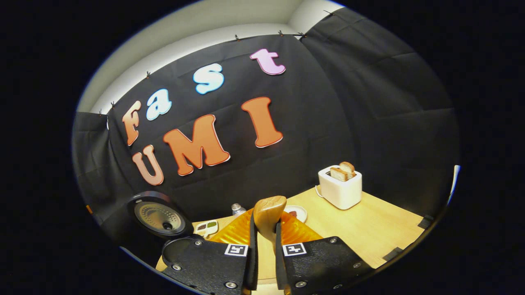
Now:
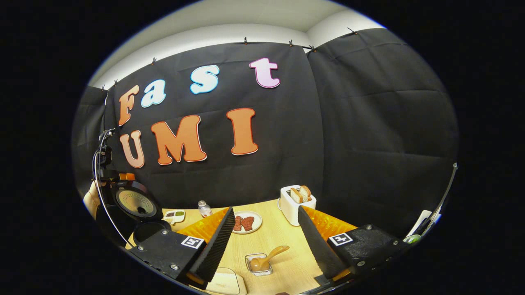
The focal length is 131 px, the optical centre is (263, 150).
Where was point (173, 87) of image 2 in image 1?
[177, 92]
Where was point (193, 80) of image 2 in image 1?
[197, 82]
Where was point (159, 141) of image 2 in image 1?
[175, 151]
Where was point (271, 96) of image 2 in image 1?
[281, 82]
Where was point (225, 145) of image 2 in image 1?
[248, 139]
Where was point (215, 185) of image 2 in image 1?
[246, 185]
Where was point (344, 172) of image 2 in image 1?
[374, 144]
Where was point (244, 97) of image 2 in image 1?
[255, 87]
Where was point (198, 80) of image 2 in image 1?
[202, 80]
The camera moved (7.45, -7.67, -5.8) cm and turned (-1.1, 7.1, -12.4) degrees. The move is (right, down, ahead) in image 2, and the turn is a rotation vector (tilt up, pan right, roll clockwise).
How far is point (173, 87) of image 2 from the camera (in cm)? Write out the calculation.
Match in image 1: (177, 92)
Lens distortion: too large to triangulate
Estimated depth ≈ 61.8 cm
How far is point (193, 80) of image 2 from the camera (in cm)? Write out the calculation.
Match in image 1: (197, 82)
Lens distortion: too large to triangulate
Estimated depth ≈ 64.4 cm
